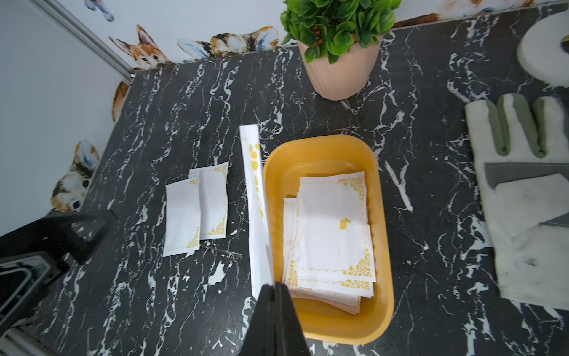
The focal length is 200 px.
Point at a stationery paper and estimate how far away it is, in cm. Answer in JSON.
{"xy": [212, 174], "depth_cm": 42.3}
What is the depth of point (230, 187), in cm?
40.5
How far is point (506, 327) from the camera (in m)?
0.228
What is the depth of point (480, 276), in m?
0.248
